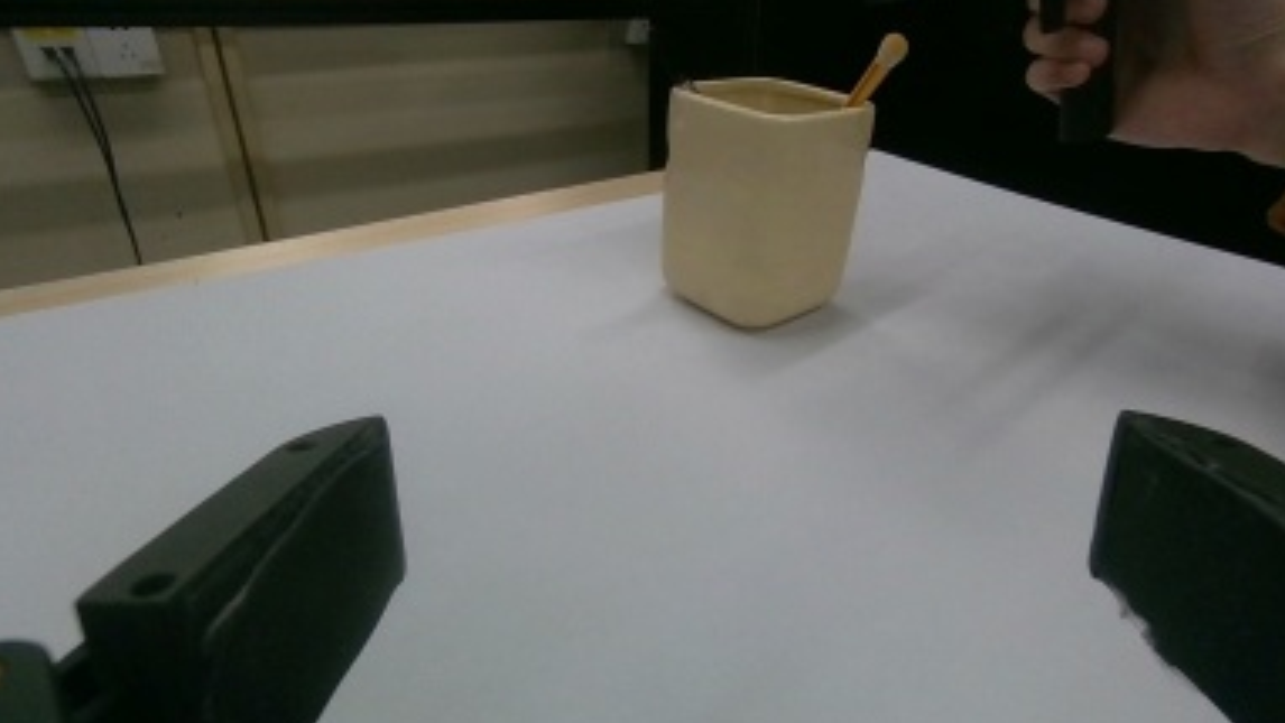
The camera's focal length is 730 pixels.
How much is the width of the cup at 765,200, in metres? 0.098
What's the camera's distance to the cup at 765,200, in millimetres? 337
